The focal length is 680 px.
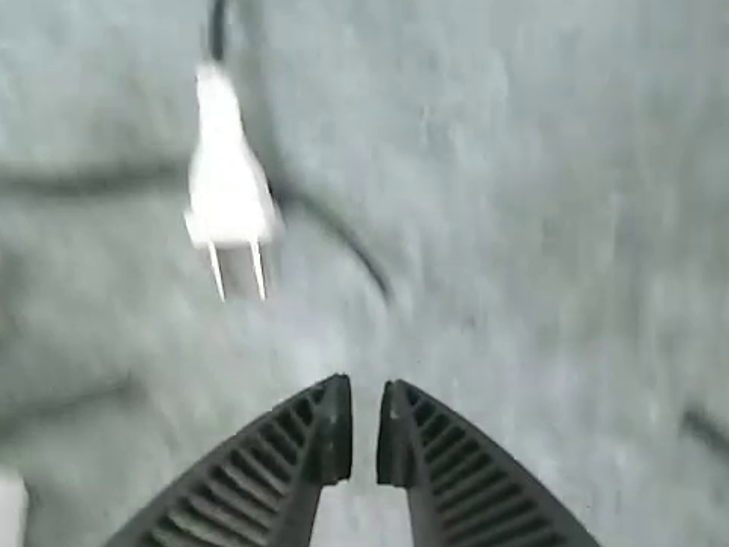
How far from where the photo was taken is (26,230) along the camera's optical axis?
203 millimetres

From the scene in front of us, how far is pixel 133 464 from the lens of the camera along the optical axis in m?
0.196

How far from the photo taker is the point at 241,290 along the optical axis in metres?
0.194

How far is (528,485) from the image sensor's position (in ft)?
0.317

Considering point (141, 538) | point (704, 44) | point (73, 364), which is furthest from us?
point (73, 364)

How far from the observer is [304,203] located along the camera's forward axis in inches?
7.59

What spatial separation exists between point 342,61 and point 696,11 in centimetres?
9.6

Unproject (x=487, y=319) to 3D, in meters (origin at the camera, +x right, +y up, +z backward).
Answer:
(0.034, -0.013, -0.185)

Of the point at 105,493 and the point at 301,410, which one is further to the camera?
the point at 105,493

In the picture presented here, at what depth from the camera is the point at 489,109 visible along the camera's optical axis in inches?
7.35

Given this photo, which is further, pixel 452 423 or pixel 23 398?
pixel 23 398

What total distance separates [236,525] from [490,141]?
0.129 meters

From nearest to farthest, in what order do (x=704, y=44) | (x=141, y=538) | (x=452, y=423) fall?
(x=141, y=538) → (x=452, y=423) → (x=704, y=44)

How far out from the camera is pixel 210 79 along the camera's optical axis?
0.196 m

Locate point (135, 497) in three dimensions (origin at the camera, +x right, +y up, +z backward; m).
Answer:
(-0.065, -0.064, -0.196)

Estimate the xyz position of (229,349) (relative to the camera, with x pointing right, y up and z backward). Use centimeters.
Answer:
(-3.8, -2.2, -19.4)

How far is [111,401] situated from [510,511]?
0.139 metres

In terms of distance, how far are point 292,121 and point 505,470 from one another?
12.5 cm

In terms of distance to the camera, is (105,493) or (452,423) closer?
(452,423)

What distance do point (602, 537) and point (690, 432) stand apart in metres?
0.037

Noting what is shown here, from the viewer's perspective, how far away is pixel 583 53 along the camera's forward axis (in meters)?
0.184

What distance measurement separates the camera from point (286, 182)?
0.193 metres

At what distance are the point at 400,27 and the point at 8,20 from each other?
0.371 feet
